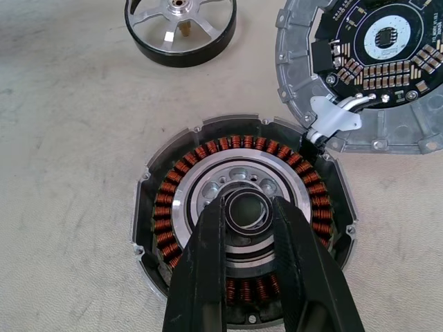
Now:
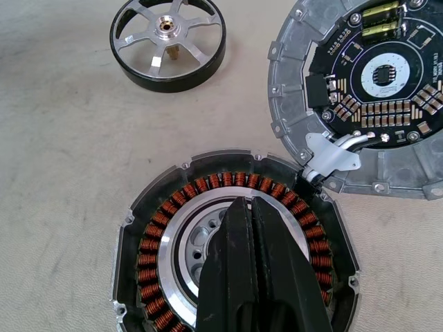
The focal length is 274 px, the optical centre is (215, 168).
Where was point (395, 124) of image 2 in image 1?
[395, 84]
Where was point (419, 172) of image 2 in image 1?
[416, 129]
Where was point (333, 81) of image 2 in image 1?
[338, 46]
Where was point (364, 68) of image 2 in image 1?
[367, 32]
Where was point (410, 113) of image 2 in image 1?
[409, 73]
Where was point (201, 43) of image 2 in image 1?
[212, 19]
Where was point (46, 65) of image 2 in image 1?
[64, 42]
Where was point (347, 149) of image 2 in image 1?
[349, 110]
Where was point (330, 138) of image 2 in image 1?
[333, 101]
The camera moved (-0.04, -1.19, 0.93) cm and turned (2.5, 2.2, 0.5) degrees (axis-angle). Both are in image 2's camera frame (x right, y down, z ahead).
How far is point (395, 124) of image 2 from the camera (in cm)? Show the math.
In image 1: (395, 84)
Lens distortion: small
Corrected for the turn = (395, 84) rotated by (-2.5, -2.2, -0.5) degrees = (378, 97)
Parallax in y = 97 - 124 = -27 px
Pixels from centre = 97 - 168 = -71 px
Depth = (focal length · move down - pixels from centre · move ahead) / parallax = (274 · (-1.19) - (-71) · 0.93) / (-27) = (-326.06 - (-66.03)) / (-27) = -260.03 / (-27) = 9.6 cm
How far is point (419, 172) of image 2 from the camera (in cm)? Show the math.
In image 1: (416, 129)
Lens distortion: small
Corrected for the turn = (416, 129) rotated by (-2.5, -2.2, -0.5) degrees = (399, 140)
Parallax in y = 140 - 172 = -32 px
Pixels from centre = 140 - 168 = -28 px
Depth = (focal length · move down - pixels from centre · move ahead) / parallax = (274 · (-1.19) - (-28) · 0.93) / (-32) = (-326.06 - (-26.04)) / (-32) = -300.02 / (-32) = 9.4 cm
